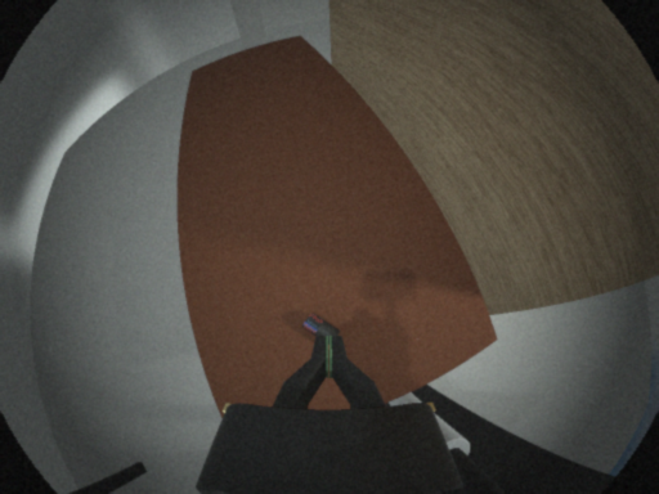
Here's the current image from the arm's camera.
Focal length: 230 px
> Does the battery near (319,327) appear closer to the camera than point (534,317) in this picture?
yes
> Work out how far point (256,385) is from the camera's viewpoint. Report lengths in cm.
37.0 cm or so.
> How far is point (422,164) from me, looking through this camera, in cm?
Point (422,164) sits about 74.4 cm away.
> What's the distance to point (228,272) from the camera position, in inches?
Maybe 17.5 in.
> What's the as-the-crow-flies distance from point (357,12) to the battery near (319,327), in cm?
~112.8 cm
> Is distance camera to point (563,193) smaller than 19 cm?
no
